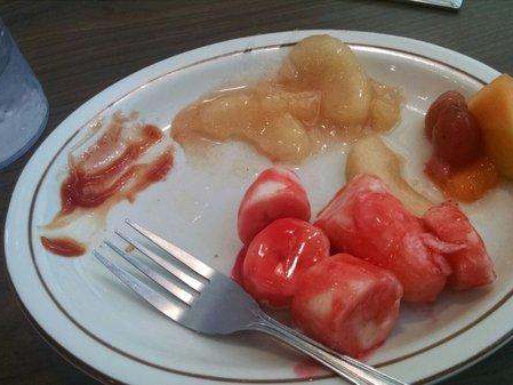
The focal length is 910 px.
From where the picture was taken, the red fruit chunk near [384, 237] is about 13.4 in away.
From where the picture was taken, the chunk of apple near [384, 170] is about 15.7 in away.
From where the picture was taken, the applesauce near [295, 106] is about 16.9 in away.
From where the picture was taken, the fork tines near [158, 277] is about 14.1 in away.
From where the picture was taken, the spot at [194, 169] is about 16.5 in away.
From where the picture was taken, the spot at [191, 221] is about 15.5 in away.
